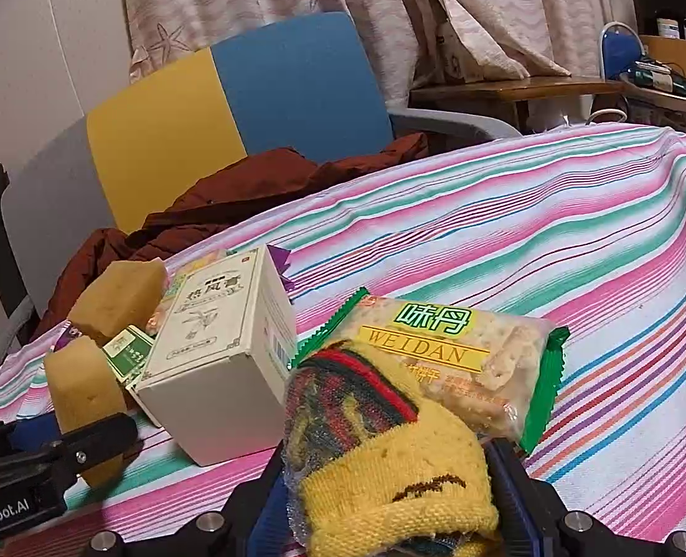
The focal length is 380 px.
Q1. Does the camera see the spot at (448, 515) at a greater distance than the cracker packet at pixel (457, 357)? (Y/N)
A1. N

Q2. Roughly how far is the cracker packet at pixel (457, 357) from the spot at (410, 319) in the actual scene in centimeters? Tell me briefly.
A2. Estimated: 3.1 centimeters.

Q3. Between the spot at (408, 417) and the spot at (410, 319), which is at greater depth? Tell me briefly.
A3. Probably the spot at (410, 319).

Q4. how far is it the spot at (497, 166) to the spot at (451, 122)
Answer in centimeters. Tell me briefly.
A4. About 39.1 centimeters, straight-line.

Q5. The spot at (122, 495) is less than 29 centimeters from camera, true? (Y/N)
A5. Y

